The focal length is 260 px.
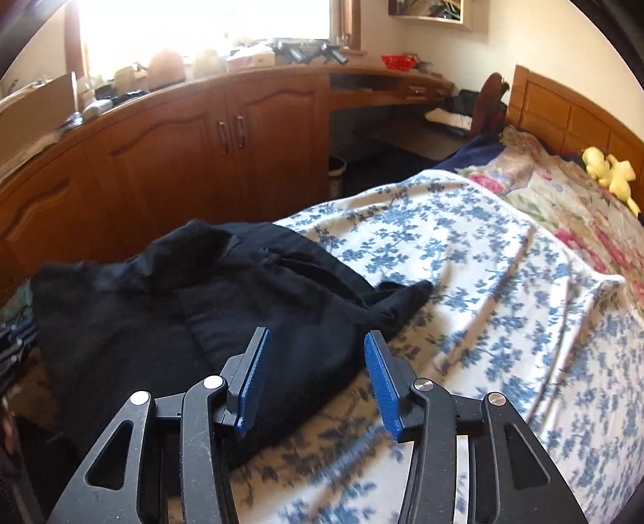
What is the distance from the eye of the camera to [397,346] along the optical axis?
24.3 centimetres

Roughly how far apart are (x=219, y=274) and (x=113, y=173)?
51.5cm

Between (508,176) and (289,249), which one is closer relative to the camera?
(289,249)

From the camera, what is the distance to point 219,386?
0.072 meters

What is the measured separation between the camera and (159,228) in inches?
23.98

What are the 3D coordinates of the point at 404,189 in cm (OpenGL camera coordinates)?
(16.5, 14.6, -47.9)

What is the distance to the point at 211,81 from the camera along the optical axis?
0.496 m

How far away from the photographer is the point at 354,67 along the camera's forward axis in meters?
0.777

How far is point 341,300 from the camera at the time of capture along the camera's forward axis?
0.214 metres

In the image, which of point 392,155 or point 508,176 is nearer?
point 508,176

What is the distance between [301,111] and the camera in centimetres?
74.1

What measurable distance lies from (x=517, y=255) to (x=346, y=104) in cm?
82.3

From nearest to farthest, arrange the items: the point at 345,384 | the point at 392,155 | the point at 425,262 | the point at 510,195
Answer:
the point at 345,384
the point at 425,262
the point at 510,195
the point at 392,155

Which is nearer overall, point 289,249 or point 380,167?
point 289,249

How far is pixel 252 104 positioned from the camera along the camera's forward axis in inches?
24.31

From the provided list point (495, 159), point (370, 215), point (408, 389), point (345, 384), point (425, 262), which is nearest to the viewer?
point (408, 389)

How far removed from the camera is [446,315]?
0.885 ft

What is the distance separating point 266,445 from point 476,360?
22.9 centimetres

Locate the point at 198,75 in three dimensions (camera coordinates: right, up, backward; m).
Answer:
(-0.421, 0.648, -0.630)

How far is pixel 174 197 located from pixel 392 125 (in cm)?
107.6

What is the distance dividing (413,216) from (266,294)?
0.314 meters

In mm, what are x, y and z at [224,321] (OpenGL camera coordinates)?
(-77, -47, -189)

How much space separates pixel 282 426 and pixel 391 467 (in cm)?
9.9
